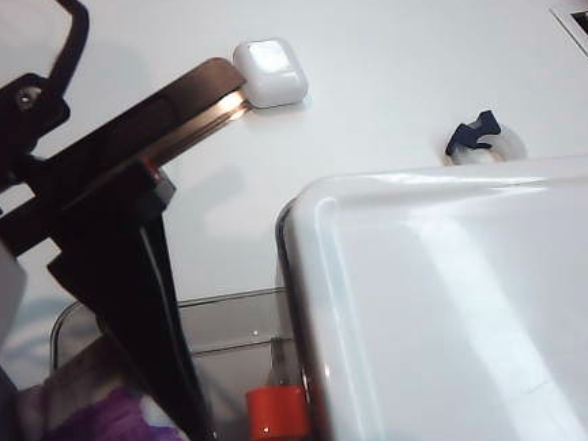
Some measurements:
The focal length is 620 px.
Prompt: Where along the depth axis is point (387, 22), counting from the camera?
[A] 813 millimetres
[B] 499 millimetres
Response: B

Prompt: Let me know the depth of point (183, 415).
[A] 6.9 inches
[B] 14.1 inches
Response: A

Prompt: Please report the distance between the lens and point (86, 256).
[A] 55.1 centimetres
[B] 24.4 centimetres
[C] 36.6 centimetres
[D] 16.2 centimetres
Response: D

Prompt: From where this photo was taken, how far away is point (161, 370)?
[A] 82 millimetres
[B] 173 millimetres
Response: B

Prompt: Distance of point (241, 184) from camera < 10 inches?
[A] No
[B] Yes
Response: A

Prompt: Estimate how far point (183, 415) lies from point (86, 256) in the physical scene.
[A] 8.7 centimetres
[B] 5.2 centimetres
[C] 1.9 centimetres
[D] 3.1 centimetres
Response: B

